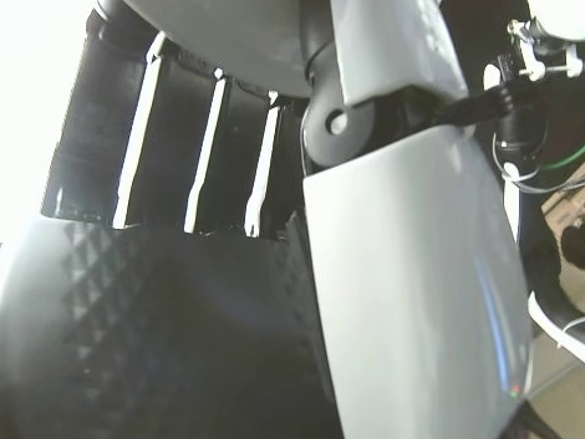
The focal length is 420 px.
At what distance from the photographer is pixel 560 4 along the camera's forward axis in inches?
15.22

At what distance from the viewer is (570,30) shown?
0.40 m

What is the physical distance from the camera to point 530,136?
1.736 ft

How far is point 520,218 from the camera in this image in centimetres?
57.7

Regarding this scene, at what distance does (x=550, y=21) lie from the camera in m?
0.41

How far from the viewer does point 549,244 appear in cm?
60.6

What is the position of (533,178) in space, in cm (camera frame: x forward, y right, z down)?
(57.3, 33.2, -5.7)

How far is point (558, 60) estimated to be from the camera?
0.44 m

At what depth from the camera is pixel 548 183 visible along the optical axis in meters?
0.59

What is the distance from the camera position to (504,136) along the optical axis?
54.5 centimetres
